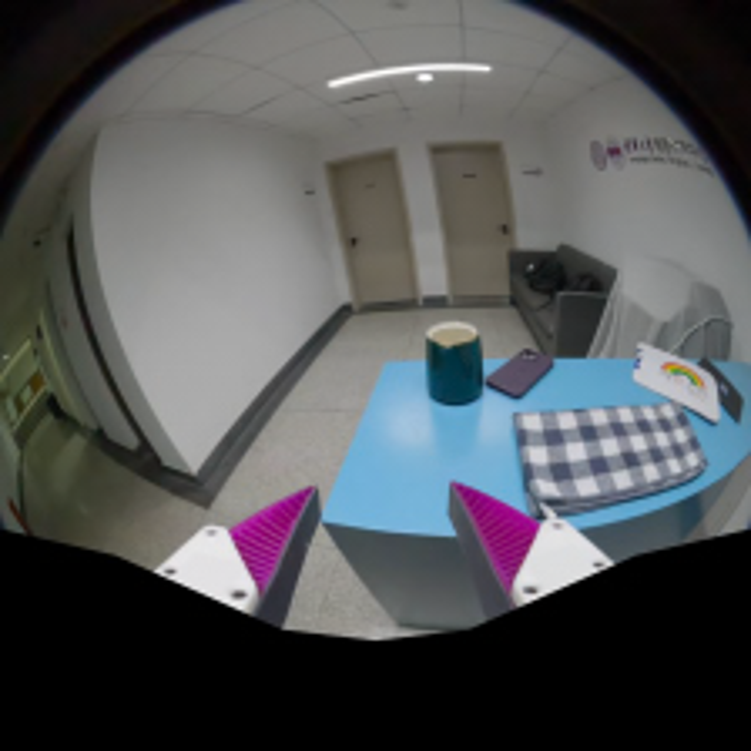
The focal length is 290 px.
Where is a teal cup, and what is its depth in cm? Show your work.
Pixel: (450, 360)
Endpoints: (427, 363), (481, 363)
Apparent size = 481 − 427 = 54 px
Actual size ≈ 9.1 cm
Depth = focal length × actual size / apparent size = 290 × 9.1 / 54 = 48.9 cm
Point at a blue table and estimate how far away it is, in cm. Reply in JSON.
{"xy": [420, 454], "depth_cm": 42.2}
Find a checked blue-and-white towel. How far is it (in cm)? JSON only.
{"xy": [608, 454], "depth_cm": 30.7}
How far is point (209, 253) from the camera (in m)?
1.71
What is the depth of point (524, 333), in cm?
260.4
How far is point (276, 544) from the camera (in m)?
0.09
